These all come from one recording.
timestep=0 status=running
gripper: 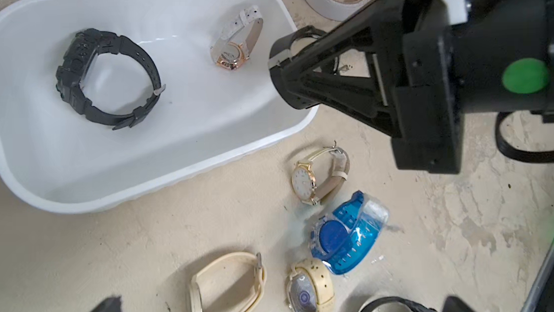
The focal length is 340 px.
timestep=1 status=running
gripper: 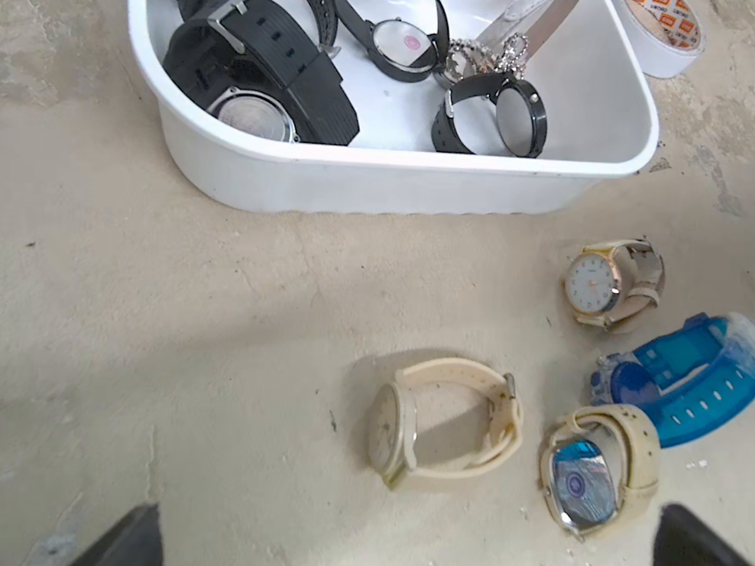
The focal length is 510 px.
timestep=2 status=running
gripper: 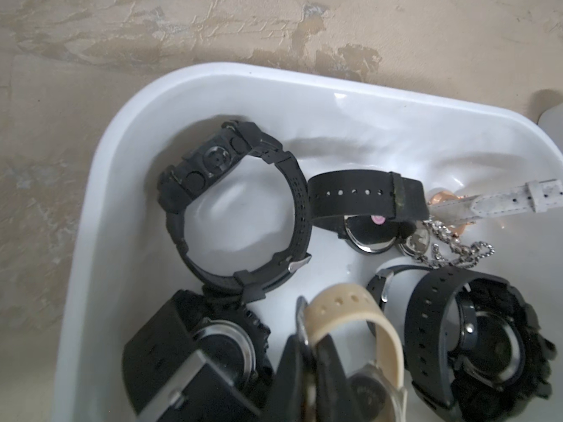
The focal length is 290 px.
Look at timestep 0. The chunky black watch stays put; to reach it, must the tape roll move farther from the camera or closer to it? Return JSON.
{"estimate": "closer"}

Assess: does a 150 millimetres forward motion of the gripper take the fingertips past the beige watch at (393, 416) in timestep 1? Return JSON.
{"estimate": true}

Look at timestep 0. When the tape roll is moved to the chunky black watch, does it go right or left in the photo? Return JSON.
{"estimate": "left"}

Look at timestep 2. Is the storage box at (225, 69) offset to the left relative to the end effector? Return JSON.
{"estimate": true}

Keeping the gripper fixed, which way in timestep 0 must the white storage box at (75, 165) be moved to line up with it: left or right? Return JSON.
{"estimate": "right"}

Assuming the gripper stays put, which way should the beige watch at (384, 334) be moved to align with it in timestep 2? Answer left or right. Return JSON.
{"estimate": "left"}

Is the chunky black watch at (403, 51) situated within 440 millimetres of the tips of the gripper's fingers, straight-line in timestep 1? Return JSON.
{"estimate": true}

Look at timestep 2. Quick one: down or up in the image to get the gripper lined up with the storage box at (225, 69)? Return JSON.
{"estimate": "up"}

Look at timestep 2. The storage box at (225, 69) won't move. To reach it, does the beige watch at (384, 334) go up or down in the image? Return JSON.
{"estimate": "up"}

